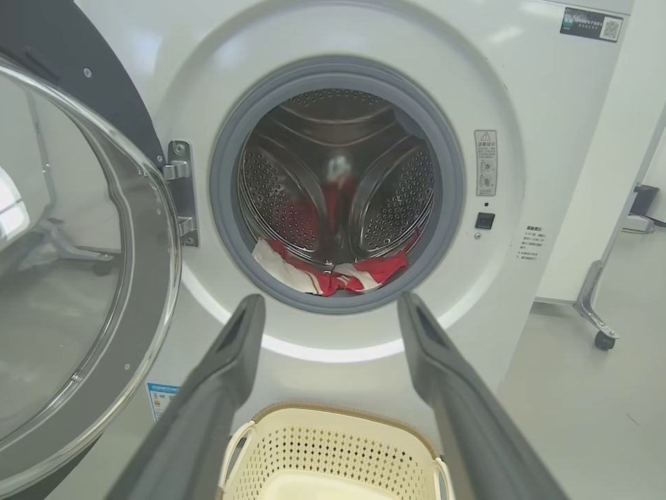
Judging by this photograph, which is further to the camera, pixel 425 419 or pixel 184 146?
pixel 425 419

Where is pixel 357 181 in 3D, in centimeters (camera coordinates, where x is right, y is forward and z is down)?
(5.0, 69.2, -13.6)

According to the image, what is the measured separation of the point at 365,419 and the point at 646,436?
2.262ft

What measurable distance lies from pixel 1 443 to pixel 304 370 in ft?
1.145

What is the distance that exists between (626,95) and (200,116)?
1.066 metres

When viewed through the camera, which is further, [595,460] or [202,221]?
[595,460]

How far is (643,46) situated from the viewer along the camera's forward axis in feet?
2.734

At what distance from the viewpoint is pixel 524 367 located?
0.895 m

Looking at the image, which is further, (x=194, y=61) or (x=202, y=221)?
(x=202, y=221)

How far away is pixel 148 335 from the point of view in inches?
11.36

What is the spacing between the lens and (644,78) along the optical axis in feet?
2.826

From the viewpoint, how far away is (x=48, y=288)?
263mm

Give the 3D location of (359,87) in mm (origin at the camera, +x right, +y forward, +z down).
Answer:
(29, 385, -179)

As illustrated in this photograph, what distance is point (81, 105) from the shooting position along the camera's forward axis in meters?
0.220

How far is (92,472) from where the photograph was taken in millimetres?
505

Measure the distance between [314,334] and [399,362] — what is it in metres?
0.132

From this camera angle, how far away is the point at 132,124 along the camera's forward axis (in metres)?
0.323

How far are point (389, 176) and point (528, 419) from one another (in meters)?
0.605

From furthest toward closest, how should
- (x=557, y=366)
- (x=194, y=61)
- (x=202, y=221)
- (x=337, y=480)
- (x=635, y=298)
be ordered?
(x=635, y=298) → (x=557, y=366) → (x=337, y=480) → (x=202, y=221) → (x=194, y=61)

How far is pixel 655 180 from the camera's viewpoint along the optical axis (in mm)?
2576

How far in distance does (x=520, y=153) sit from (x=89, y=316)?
18.79 inches

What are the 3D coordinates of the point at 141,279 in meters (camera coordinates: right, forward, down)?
(-0.182, 0.316, 0.029)

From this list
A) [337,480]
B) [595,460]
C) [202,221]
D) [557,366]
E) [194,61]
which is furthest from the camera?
[557,366]
